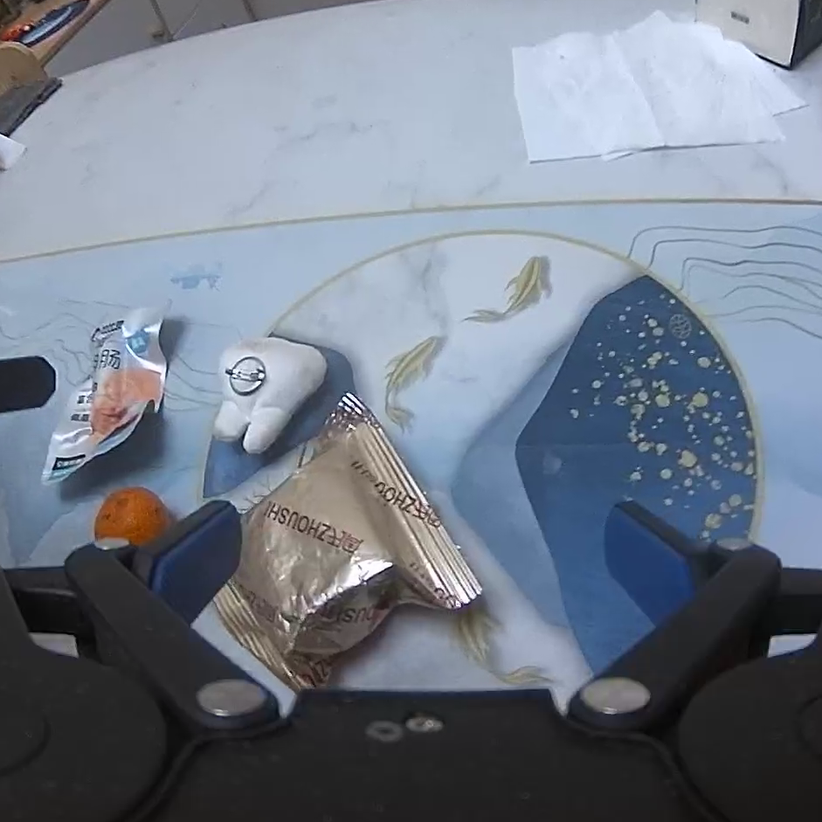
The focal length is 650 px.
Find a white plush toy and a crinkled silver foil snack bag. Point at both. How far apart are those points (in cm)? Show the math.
White plush toy: at (272, 374), depth ≈ 27.9 cm
Crinkled silver foil snack bag: at (345, 544), depth ≈ 21.2 cm
Difference across the image ≈ 6.8 cm
Depth difference = 27.9 - 21.2 = 6.7 cm
Distance = sqrt(difference across the image^2 + depth difference^2) = sqrt(6.8^2 + 6.7^2) = 9.5 cm
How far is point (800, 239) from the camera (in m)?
0.296
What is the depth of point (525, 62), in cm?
42.7
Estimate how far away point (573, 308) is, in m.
0.299
